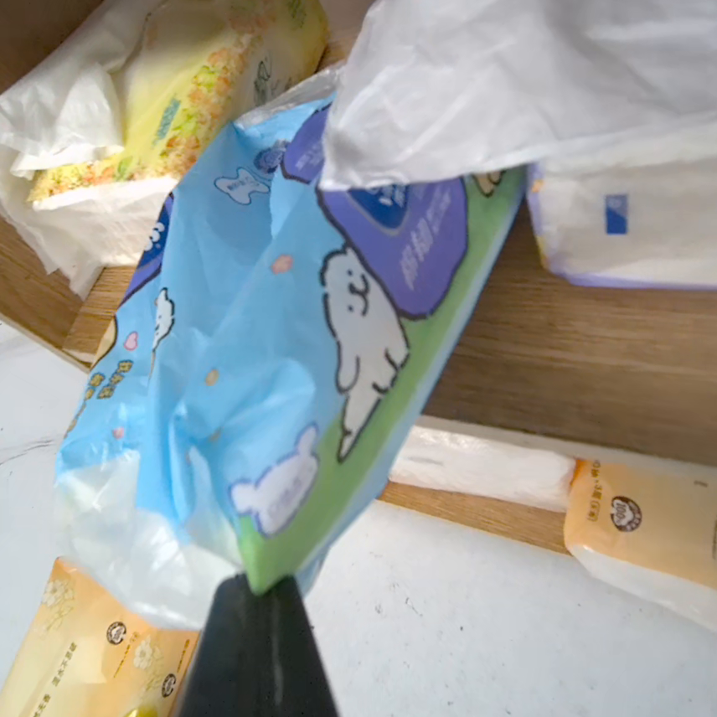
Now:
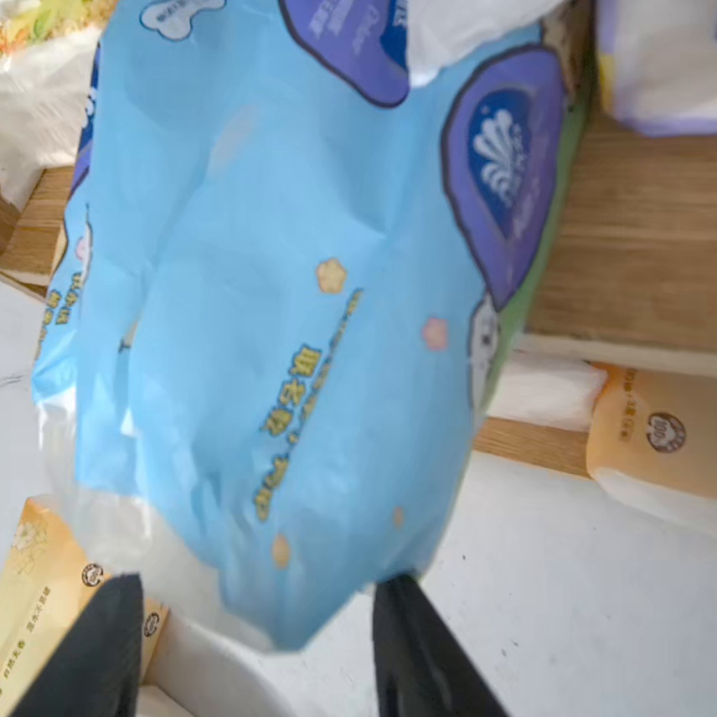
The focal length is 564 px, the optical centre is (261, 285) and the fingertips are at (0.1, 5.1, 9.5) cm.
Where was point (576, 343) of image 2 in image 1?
[526, 436]
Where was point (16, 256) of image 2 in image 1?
[78, 339]
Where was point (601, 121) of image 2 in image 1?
[543, 272]
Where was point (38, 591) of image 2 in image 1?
[65, 647]
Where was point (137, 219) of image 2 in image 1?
[192, 330]
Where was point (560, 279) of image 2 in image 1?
[514, 387]
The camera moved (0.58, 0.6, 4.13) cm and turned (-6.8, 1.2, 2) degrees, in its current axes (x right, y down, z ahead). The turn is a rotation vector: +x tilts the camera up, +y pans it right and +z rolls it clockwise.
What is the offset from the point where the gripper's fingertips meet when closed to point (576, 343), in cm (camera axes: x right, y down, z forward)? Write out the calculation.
In image 1: (526, 436)
Lens distortion: small
Without the rotation = (526, 436) rotated by (6.8, -1.2, -2) degrees = (510, 356)
Disparity in x = 510 - 576 = -66 px
Pixels from centre = 510 - 261 = 249 px
Depth = (focal length * move right - pixels from centre * move ahead) / disparity = (564 * 0.58 - 249 * 4.13) / (-66) = (327.12 - 1028.37) / (-66) = -701.25 / (-66) = 10.6 cm
Right of the camera = (x - centre x) * depth / focal length = (576 - 261) * 10.6 / 564 = 5.9 cm
Down from the camera = (y - centre y) * depth / focal length = (343 - 285) * 10.6 / 564 = 1.1 cm
From the fingertips = (right, down, depth) - fingertips = (5.9, 1.1, 10.6) - (0.1, 5.1, 9.5) = (5.8, -4.0, 1.1) cm
Between the fingers? no
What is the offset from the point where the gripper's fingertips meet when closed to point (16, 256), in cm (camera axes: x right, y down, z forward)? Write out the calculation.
In image 1: (78, 339)
Lens distortion: small
Without the rotation = (78, 339) rotated by (6.8, -1.2, -2) degrees = (67, 279)
Disparity in x = 67 - 16 = 51 px
Pixels from centre = 67 - 261 = -194 px
Depth = (focal length * move right - pixels from centre * move ahead) / disparity = (564 * 0.58 - (-194) * 4.13) / 51 = (327.12 - (-801.22)) / 51 = 1128.34 / 51 = 22.1 cm
Right of the camera = (x - centre x) * depth / focal length = (16 - 261) * 22.1 / 564 = -9.6 cm
Down from the camera = (y - centre y) * depth / focal length = (256 - 285) * 22.1 / 564 = -1.1 cm
From the fingertips = (right, down, depth) - fingertips = (-9.6, -1.1, 22.1) - (0.1, 5.1, 9.5) = (-9.7, -6.2, 12.6) cm
Between the fingers? no
